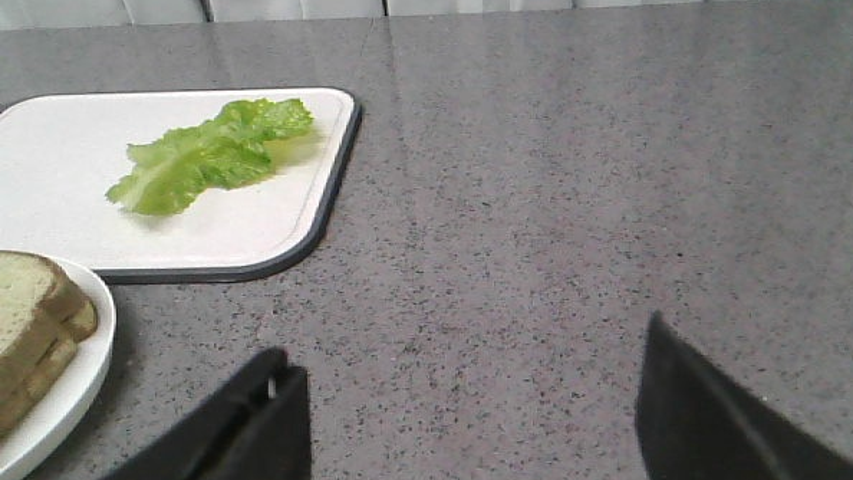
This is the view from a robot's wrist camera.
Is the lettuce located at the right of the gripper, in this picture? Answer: No
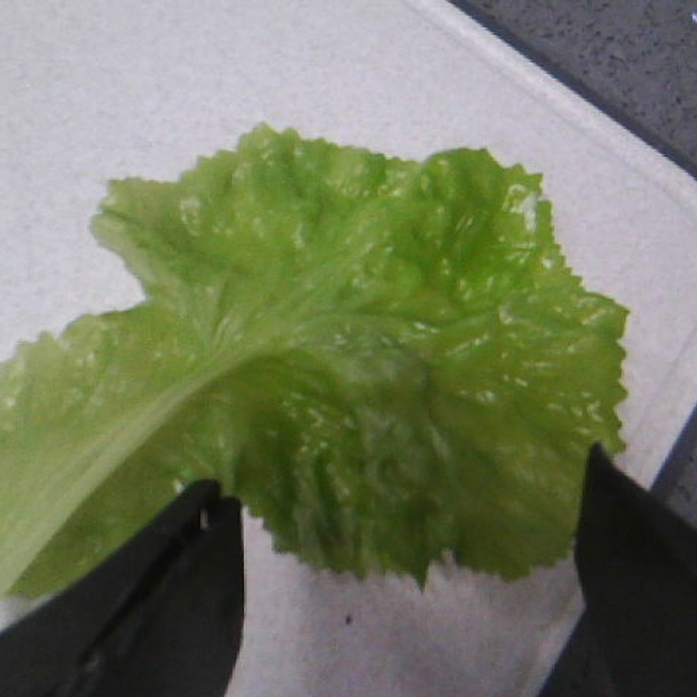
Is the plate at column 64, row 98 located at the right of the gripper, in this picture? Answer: No
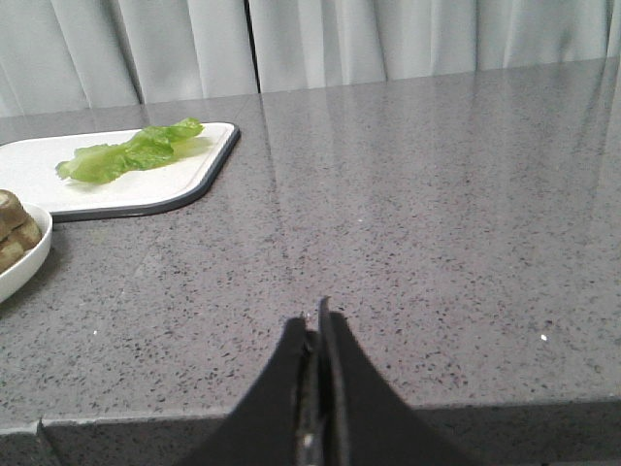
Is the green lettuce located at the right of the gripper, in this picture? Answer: No
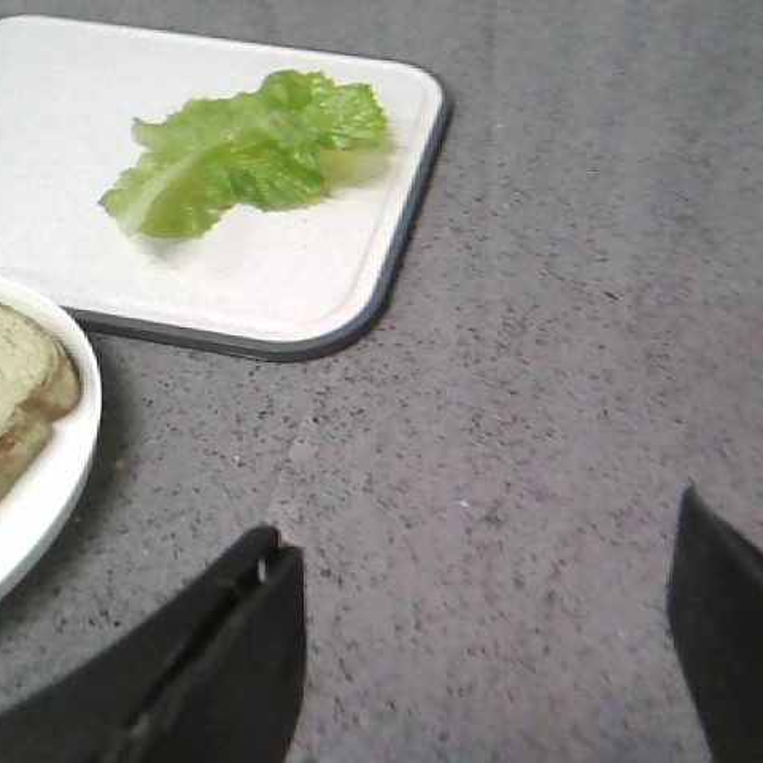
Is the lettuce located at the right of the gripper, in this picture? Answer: No
